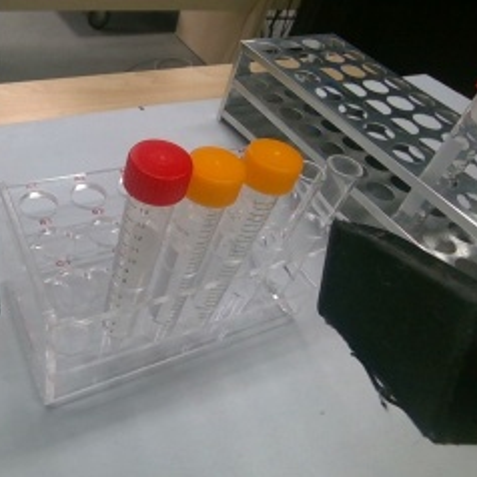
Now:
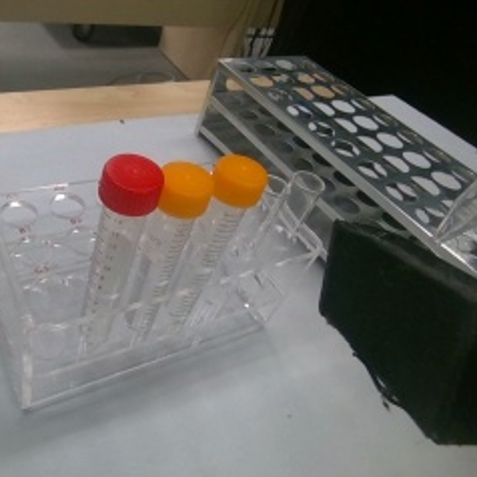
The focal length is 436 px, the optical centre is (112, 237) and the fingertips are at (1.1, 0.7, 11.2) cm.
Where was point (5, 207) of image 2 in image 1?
[24, 198]
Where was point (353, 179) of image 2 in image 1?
[387, 163]
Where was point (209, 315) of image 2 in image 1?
[236, 308]
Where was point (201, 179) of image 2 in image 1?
[232, 165]
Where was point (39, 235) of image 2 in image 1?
[59, 226]
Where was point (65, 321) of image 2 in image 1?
[88, 317]
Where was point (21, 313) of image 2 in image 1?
[42, 309]
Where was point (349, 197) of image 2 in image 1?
[383, 183]
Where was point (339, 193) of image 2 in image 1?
[372, 178]
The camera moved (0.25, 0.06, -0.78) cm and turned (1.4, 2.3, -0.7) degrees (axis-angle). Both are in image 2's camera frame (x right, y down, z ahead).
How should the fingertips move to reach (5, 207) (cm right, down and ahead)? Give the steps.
In image 1: (24, 198)
Lens distortion: small
Without the rotation = (24, 198) rotated by (-1.4, -2.3, 0.7) degrees = (6, 207)
Disparity in x = 6 - 5 = 1 px, too small to triangulate
Depth by eye ≈ 20.5 cm
Right of the camera = (x - centre x) × depth / focal length = (5 - 112) × 20.5 / 436 = -5.0 cm
Down from the camera = (y - centre y) × depth / focal length = (207 - 237) × 20.5 / 436 = -1.4 cm
From the fingertips = (right, down, depth) - fingertips = (-5.0, -1.4, 20.5) - (1.1, 0.7, 11.2) = (-6.1, -2.1, 9.3) cm
Between the fingers? no
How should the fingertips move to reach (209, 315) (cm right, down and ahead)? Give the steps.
In image 1: (236, 308)
Lens distortion: small
Without the rotation = (236, 308) rotated by (-1.4, -2.3, 0.7) degrees = (217, 320)
Disparity in x = 217 - 209 = 8 px, too small to triangulate
Depth by eye ≈ 23.4 cm
Right of the camera = (x - centre x) × depth / focal length = (209 - 112) × 23.4 / 436 = 5.2 cm
Down from the camera = (y - centre y) × depth / focal length = (315 - 237) × 23.4 / 436 = 4.2 cm
From the fingertips = (right, down, depth) - fingertips = (5.2, 4.2, 23.4) - (1.1, 0.7, 11.2) = (4.1, 3.5, 12.2) cm
Between the fingers? no
